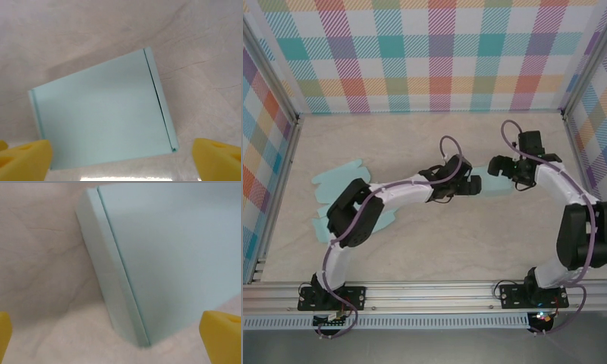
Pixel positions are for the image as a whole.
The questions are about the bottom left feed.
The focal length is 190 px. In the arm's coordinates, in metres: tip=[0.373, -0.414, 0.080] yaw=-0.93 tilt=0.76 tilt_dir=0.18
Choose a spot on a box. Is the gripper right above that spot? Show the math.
Box: at (178, 254)
Going straight down, the gripper lands at: (77, 311)
Offset right in the image ≈ 0.057 m
Offset up in the image ≈ 0.038 m
Image right, in the arm's axes = (cos(yaw), sin(yaw)) = (cos(-0.93), sin(-0.93)) = (0.598, -0.802)
Image up, in the arm's axes = (-sin(yaw), cos(yaw)) = (0.802, 0.598)
Move = offset right * image right + offset up * image up = 0.057 * (0.598, -0.802) + 0.038 * (0.802, 0.598) = (0.065, -0.023) m
Target = tip + move = (0.373, -0.414) + (0.065, -0.023) = (0.438, -0.437) m
Length of the move = sqrt(0.065^2 + (-0.023)^2) = 0.069 m
Lined up (within 0.02 m)? 0.069 >= 0.02, so no
